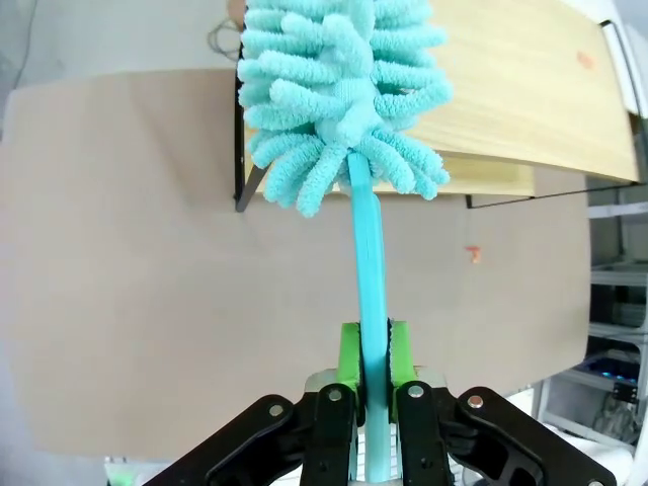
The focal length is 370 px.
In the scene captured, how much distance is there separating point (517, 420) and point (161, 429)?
55.0 cm

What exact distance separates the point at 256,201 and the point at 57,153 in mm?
323

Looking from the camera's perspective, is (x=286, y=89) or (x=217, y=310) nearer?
(x=286, y=89)

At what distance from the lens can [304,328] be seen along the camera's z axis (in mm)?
543

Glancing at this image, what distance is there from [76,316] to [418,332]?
546 mm

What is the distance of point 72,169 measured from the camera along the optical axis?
0.441m

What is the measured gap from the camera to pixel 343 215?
1.839 ft

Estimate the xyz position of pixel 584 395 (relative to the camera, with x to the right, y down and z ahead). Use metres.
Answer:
(1.995, 1.129, 2.161)

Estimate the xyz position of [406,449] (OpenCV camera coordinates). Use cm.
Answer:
(2.0, 4.9, 7.9)

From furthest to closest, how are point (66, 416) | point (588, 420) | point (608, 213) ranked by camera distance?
point (588, 420), point (608, 213), point (66, 416)

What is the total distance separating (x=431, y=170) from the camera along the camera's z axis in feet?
0.437

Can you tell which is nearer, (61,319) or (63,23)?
(61,319)

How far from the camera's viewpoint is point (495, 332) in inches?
25.55

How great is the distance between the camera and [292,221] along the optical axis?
53.8 centimetres

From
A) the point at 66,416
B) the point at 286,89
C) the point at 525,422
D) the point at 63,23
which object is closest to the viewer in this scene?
the point at 525,422

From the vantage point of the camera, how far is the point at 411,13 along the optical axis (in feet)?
0.389

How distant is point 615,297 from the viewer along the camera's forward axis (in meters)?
2.028

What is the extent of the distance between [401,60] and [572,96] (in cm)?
24.5

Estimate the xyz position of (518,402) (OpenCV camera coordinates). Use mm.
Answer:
(529, 420, 846)

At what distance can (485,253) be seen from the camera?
0.639 metres

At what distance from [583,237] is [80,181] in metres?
1.025

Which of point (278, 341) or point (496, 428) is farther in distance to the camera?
point (278, 341)

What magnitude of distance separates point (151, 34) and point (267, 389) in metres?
1.405
